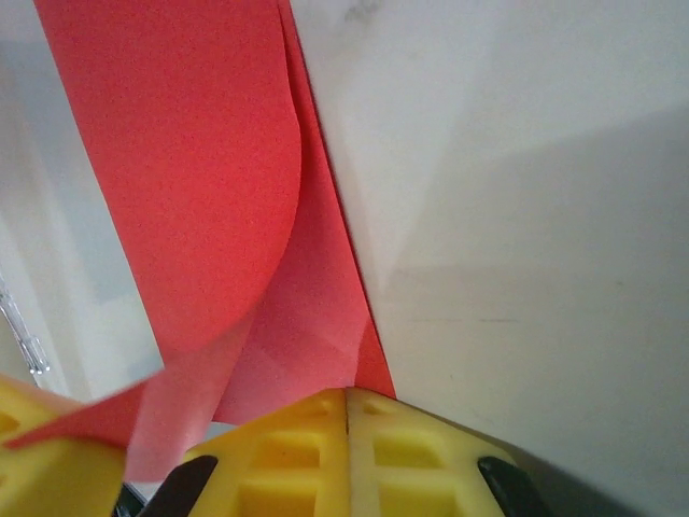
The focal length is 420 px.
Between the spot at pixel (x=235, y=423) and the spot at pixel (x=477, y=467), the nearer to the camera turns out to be the spot at pixel (x=477, y=467).
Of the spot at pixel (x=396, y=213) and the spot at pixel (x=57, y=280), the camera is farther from the spot at pixel (x=57, y=280).
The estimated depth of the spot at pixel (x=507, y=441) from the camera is 0.07 m.
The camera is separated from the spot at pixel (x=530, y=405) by 0.06 m.
